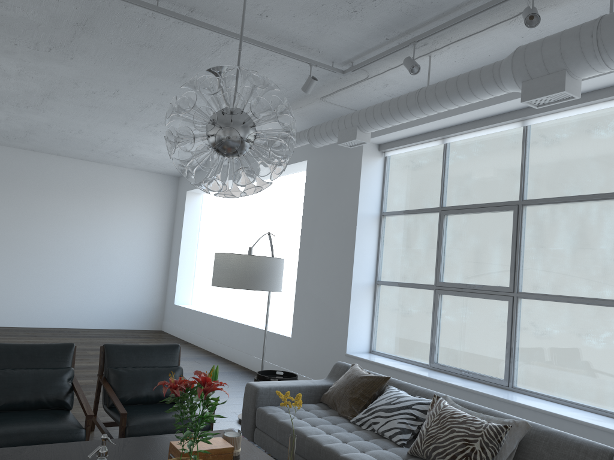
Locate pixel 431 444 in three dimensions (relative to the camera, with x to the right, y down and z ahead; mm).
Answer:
(679, 1174, 2904)

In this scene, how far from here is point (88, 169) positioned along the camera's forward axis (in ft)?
33.9

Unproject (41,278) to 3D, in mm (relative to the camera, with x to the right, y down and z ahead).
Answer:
(-4912, 905, 9844)

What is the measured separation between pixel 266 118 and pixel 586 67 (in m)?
2.09

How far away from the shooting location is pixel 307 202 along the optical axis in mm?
6749

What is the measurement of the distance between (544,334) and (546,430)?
47.2 feet

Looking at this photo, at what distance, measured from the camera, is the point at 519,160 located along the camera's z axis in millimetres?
17846

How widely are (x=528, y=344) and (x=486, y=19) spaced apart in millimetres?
15157

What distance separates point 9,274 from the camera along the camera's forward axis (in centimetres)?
957

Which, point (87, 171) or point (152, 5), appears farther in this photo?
point (87, 171)

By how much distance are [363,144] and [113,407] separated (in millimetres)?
3085

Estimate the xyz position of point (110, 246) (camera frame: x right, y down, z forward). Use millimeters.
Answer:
(-3890, 326, 10501)

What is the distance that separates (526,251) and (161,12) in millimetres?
15402

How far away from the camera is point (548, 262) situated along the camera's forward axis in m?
17.2

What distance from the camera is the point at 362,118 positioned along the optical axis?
478cm

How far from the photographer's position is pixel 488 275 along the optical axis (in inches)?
653

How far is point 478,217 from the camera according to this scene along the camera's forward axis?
16.9 metres

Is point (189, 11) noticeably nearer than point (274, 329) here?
Yes

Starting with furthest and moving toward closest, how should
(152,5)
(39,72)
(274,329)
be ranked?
(274,329) > (39,72) > (152,5)

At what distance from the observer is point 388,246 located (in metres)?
14.4

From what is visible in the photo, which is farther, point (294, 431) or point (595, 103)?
point (595, 103)

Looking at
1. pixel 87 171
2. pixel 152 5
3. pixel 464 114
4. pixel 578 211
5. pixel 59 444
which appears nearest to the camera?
pixel 59 444

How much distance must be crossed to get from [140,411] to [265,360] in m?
3.44
